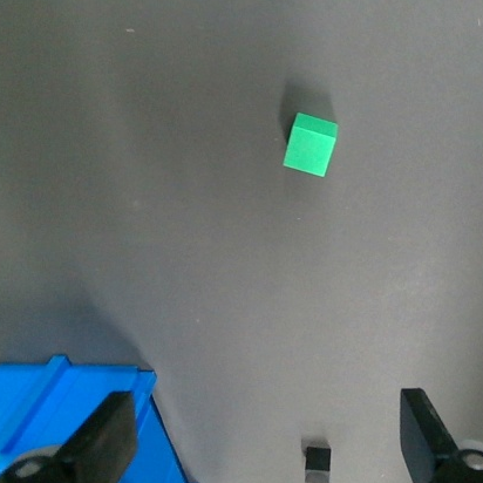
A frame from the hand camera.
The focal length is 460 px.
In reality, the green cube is 1.4 in wide.
